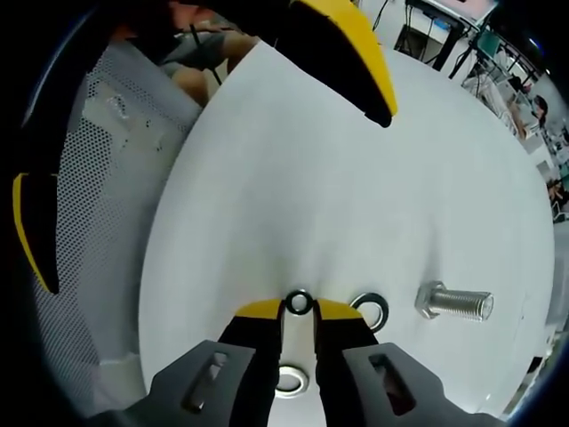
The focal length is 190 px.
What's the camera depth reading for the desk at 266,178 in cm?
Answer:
14.4
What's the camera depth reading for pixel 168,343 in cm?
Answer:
11.0
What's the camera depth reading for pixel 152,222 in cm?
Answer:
13.9
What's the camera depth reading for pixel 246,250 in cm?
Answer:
13.1
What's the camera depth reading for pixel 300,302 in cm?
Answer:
12.1
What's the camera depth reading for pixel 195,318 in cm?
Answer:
11.7
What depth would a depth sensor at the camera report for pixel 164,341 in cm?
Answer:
11.1
